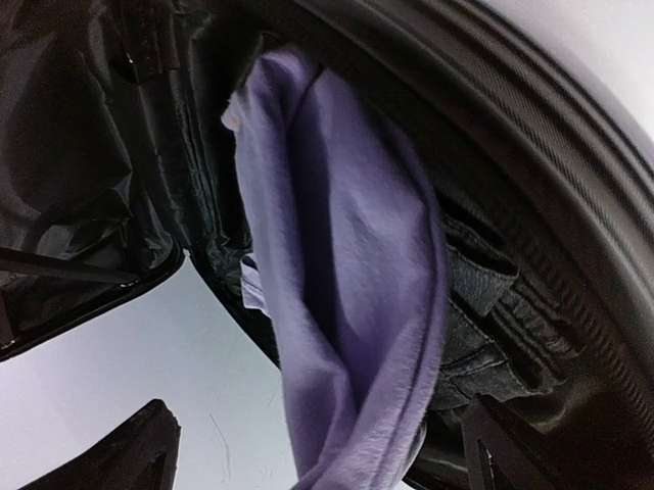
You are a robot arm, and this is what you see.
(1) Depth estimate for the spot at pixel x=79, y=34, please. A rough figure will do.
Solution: 17 centimeters.
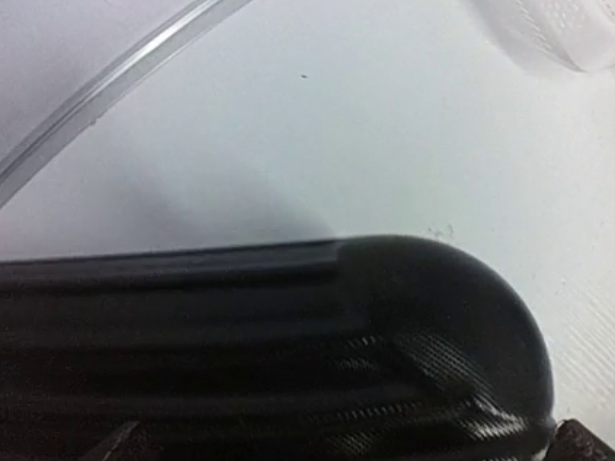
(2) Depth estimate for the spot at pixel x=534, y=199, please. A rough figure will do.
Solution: 35 centimeters.
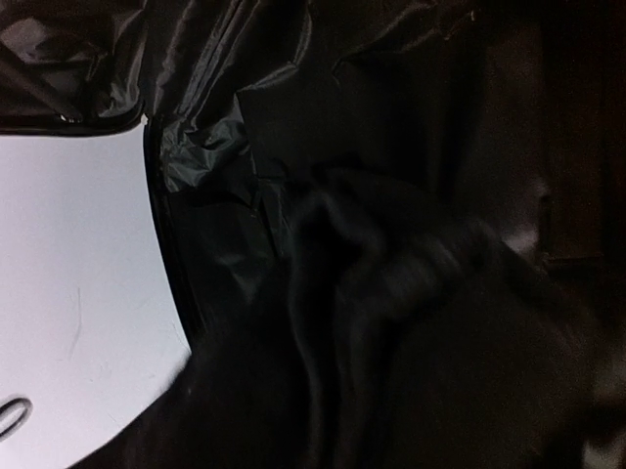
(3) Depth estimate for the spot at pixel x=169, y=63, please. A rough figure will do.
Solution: 21 centimeters.
